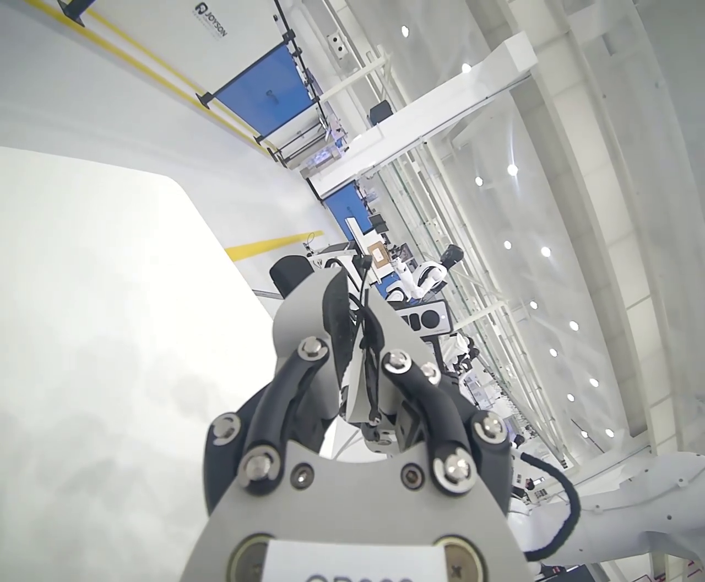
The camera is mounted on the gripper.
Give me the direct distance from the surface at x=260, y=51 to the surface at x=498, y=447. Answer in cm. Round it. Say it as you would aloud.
Three hundred thirty-eight centimetres

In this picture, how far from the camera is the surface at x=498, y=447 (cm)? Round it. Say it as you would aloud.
Seven centimetres

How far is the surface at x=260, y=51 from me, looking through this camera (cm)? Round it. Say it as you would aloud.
Two hundred thirty-five centimetres

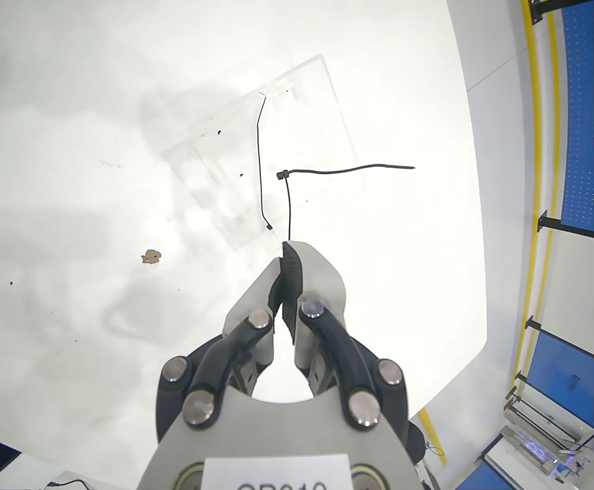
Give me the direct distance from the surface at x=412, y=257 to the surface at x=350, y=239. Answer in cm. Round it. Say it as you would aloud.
Eleven centimetres

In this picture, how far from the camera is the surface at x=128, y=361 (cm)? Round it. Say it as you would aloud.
Twenty centimetres

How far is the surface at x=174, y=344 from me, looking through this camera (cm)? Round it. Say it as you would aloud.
Twenty-one centimetres

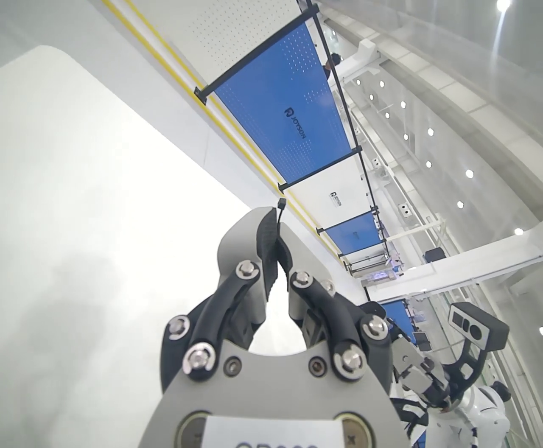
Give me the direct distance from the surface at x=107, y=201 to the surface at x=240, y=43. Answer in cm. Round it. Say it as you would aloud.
One hundred seventy-one centimetres

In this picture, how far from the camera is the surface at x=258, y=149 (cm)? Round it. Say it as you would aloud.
Two hundred thirty-four centimetres

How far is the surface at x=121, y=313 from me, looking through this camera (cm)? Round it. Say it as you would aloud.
Twenty centimetres

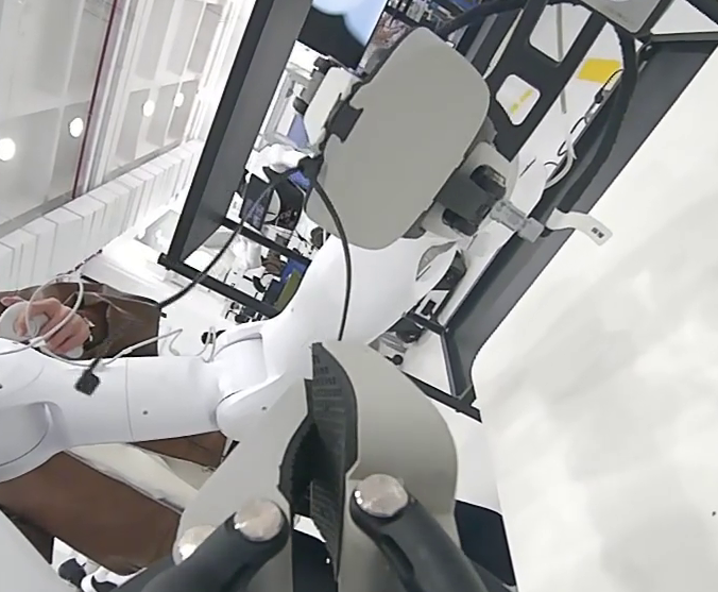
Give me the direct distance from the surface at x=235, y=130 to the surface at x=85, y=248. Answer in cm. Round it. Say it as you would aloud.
Four hundred fifty-seven centimetres

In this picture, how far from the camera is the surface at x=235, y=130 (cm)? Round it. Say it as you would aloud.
Ninety centimetres

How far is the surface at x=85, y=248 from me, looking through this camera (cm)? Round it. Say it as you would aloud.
Four hundred seventy-eight centimetres

